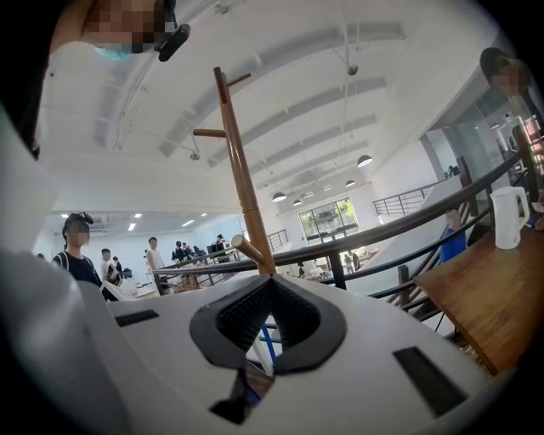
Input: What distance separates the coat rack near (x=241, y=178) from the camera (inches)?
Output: 9.2 in
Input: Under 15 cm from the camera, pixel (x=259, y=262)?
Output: No
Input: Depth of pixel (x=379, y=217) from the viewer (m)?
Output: 5.518 m
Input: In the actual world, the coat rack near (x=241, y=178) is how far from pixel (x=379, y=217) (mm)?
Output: 7722 mm
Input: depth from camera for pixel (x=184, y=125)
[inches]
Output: 82.0 in
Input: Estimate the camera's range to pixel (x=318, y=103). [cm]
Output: 255.7 cm
